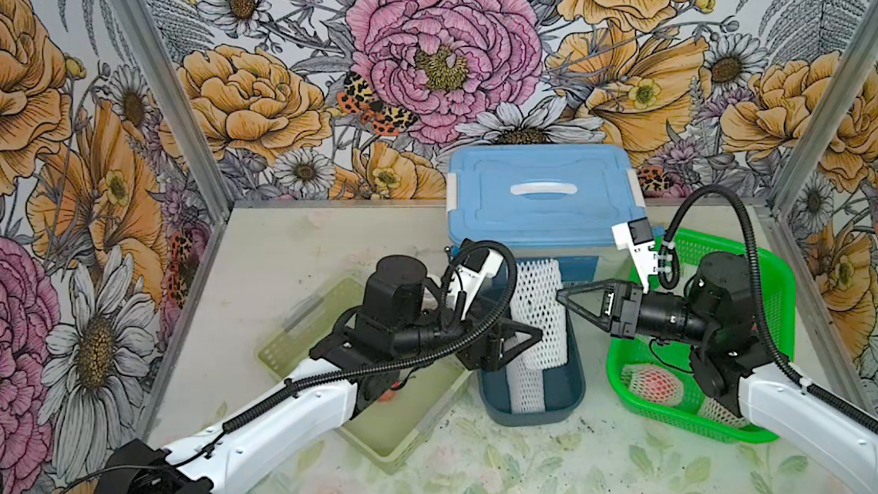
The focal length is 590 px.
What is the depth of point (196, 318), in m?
1.066
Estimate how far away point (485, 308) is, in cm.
77.4
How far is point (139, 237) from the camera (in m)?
0.976
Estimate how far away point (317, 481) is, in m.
0.875
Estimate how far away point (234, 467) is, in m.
0.464
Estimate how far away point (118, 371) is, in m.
0.919
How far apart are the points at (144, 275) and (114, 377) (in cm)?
17.5
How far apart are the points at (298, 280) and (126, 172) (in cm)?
33.5
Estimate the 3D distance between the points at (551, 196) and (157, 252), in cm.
69.8
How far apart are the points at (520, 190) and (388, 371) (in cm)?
53.1
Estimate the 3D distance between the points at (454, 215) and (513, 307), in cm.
27.4
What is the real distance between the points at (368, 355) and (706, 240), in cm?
70.2
